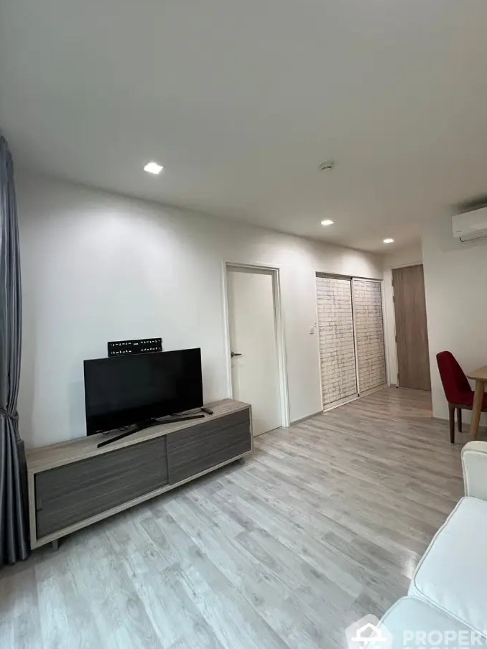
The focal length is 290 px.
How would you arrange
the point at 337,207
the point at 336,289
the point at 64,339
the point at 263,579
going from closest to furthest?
the point at 263,579 < the point at 64,339 < the point at 337,207 < the point at 336,289

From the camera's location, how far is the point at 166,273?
2.88 meters

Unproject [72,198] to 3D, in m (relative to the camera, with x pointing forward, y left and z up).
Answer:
(2.37, 1.39, 1.03)

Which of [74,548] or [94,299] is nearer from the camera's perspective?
[74,548]

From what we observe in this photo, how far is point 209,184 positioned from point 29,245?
148 cm

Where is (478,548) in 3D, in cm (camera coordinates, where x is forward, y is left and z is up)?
(109, -89, -85)

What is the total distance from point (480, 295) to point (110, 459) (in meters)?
4.20

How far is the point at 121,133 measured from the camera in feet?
5.95

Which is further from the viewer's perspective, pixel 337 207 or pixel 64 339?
pixel 337 207

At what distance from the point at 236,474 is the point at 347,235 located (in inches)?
139

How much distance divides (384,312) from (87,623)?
5.88m

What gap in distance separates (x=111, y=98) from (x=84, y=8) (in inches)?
17.7

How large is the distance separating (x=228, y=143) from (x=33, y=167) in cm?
147

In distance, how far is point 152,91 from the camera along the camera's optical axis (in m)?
1.50

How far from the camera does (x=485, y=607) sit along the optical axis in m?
0.89

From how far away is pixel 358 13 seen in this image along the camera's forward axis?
1140 millimetres

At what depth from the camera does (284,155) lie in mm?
2111

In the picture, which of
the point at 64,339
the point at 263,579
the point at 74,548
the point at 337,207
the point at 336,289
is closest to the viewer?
the point at 263,579

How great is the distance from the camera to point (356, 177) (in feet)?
8.15

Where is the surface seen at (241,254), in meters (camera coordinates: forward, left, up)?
(3.49, 0.02, 0.86)

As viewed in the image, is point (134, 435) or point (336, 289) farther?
point (336, 289)

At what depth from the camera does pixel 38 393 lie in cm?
219

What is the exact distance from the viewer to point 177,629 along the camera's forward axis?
1386mm
